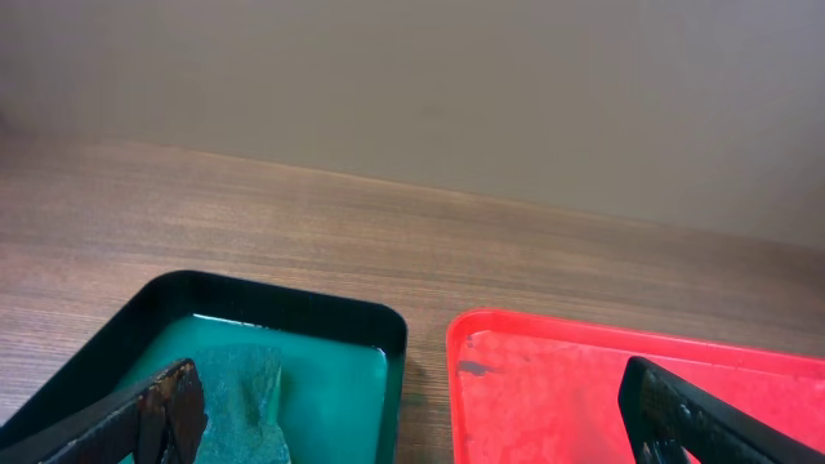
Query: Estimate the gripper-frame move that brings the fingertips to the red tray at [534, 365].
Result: 98 millimeters to the right / 176 millimeters down / 189 millimeters forward.
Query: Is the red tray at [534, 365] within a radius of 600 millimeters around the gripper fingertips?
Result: Yep.
